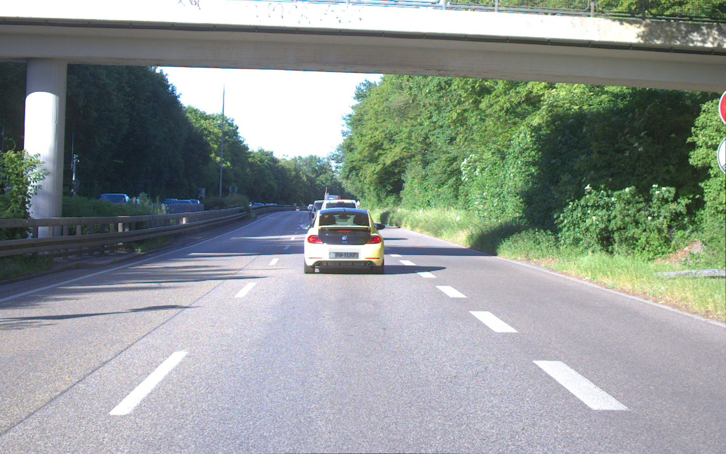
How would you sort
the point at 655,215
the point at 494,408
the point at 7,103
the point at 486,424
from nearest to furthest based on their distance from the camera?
the point at 486,424 < the point at 494,408 < the point at 655,215 < the point at 7,103

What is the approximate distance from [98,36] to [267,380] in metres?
22.6

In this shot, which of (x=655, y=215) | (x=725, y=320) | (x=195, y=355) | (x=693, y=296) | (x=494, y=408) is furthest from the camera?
(x=655, y=215)

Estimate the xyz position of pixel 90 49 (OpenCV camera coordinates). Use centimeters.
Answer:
(-681, -432, 3260)

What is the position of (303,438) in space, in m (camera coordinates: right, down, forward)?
(-0.38, 1.44, 8.67)

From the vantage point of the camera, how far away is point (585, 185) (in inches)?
1510

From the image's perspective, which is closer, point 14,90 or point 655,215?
point 655,215

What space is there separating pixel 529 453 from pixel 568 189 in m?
32.0

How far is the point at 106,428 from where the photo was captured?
897cm

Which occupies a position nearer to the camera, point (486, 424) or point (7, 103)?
point (486, 424)

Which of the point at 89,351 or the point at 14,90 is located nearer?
the point at 89,351

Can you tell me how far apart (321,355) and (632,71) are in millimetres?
21338

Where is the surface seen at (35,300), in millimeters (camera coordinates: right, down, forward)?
(-5074, 1213, 20241)

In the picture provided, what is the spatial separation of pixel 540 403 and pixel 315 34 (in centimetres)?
2209

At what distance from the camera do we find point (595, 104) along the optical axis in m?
41.2

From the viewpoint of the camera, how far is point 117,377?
11576mm

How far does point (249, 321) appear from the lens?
1714cm

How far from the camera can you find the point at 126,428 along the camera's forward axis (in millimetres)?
9001

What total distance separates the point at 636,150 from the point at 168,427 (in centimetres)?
3061

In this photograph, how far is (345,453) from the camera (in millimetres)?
8143

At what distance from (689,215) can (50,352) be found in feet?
102

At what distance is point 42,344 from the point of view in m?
14.2

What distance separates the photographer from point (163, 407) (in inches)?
391
